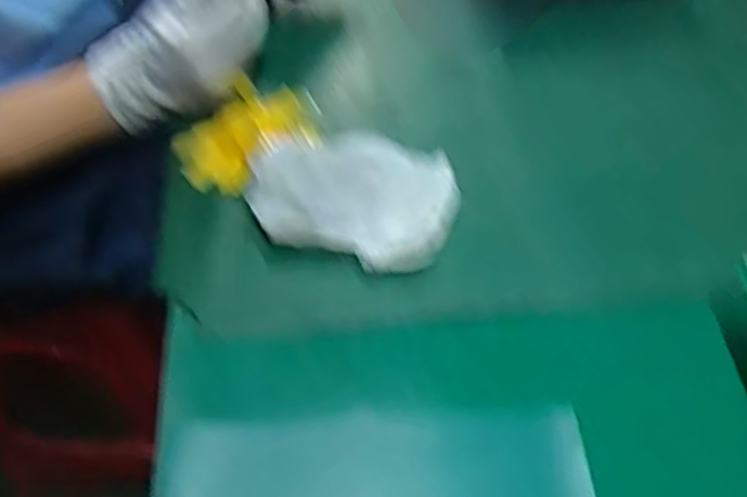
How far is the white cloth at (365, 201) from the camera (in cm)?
48.7
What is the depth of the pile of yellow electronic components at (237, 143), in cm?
54.6
